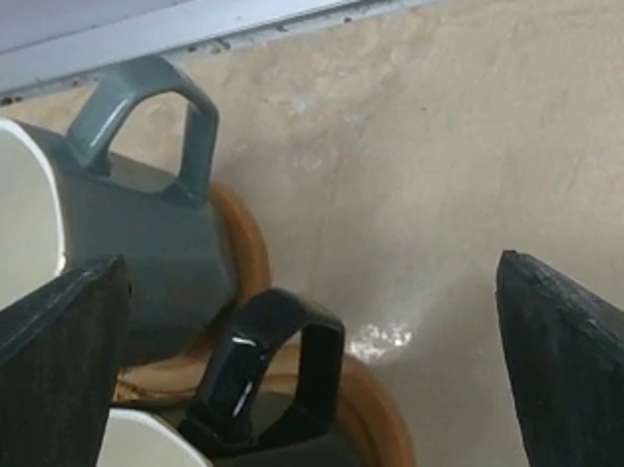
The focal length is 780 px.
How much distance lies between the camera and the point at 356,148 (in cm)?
30.2

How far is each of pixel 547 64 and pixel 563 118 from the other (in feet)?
0.07

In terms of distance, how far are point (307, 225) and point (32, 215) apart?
10.6 cm

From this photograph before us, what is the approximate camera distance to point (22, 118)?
15.07 inches

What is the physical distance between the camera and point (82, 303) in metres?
0.12

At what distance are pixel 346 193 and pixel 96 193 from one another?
0.11 meters

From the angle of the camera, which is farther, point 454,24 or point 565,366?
point 454,24

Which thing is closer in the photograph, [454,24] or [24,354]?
[24,354]

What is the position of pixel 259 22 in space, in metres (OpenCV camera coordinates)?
(-0.023, -0.093, 0.341)

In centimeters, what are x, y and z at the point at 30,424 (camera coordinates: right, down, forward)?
(-3.7, 2.5, 10.3)

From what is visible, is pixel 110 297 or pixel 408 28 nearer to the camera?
pixel 110 297

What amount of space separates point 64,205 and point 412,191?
0.432 feet

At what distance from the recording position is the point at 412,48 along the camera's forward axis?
0.29m

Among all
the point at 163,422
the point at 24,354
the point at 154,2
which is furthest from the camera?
the point at 154,2

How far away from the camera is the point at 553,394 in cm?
11.6

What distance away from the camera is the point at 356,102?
0.30 meters

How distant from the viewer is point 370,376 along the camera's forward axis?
29.1cm

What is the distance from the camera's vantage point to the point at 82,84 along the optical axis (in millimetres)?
374

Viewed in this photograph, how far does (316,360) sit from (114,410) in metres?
0.07

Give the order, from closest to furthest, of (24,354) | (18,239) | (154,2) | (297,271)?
1. (24,354)
2. (18,239)
3. (297,271)
4. (154,2)

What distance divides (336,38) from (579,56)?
0.09 m

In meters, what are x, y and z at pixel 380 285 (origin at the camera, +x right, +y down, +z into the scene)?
(0.025, 0.019, 0.293)

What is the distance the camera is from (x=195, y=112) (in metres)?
0.25
